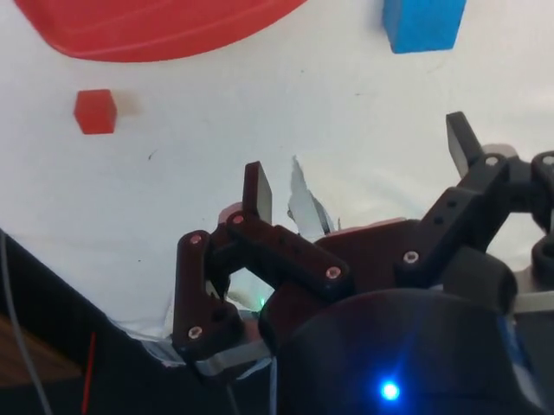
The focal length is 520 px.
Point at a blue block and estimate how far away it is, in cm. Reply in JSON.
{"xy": [418, 25], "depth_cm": 40.1}
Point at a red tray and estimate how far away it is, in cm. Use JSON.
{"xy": [112, 30], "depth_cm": 42.9}
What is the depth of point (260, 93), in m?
0.506
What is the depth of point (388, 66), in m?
0.492
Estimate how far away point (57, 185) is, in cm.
59.2
